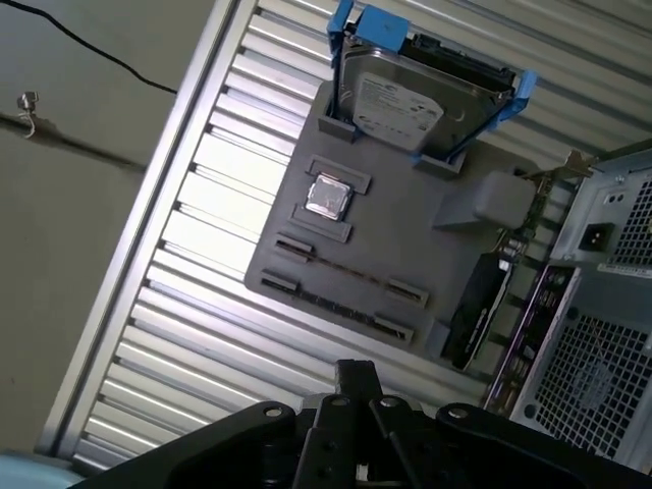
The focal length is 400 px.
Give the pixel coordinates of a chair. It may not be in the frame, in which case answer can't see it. can't see it
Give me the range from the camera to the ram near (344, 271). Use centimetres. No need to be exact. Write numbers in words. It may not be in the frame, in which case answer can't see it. thirty-seven centimetres
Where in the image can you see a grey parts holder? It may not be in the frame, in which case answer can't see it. (409, 224)
